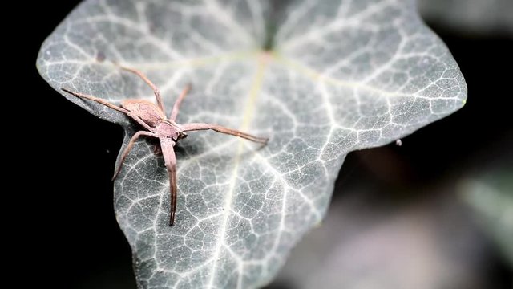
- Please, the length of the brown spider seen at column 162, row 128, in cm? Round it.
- Approximately 3 centimetres.
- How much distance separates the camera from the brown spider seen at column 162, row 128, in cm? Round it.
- Approximately 10 centimetres.
